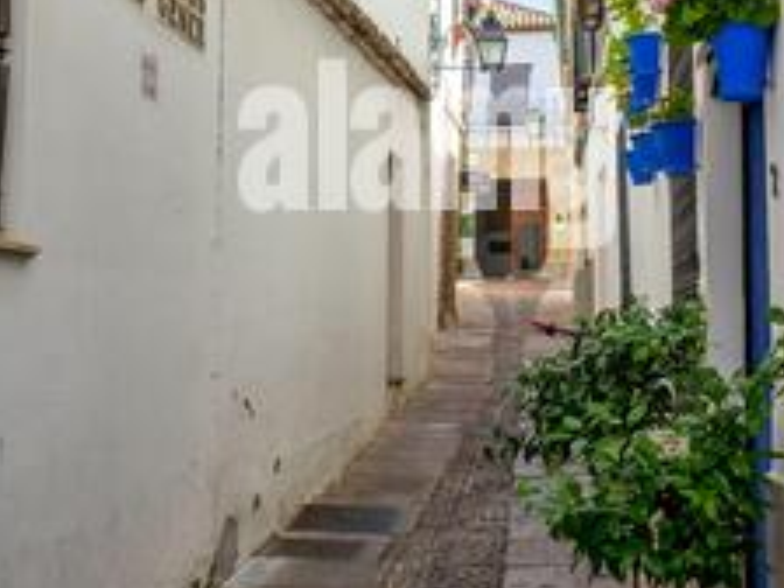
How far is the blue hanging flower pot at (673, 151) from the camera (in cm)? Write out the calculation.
Edge pixels: (673, 120), (673, 177)
Physical size ≈ 26.5 cm
Size in the image = 177 - 120 = 57 px
Focal length ≈ 1380 px
Depth = focal length * physical size / size in the image = 1380 * 26.5 / 57 = 641.6 cm
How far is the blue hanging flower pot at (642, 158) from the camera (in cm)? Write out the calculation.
Edge pixels: (638, 130), (646, 186)
Physical size ≈ 27.2 cm
Size in the image = sqrt((646 - 638)^2 + (186 - 130)^2) = 57 px
Depth = focal length * physical size / size in the image = 1380 * 27.2 / 57 = 658.5 cm
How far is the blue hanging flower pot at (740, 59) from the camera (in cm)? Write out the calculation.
Edge pixels: (740, 23), (740, 104)
Physical size ≈ 25.4 cm
Size in the image = 104 - 23 = 81 px
Depth = focal length * physical size / size in the image = 1380 * 25.4 / 81 = 432.7 cm
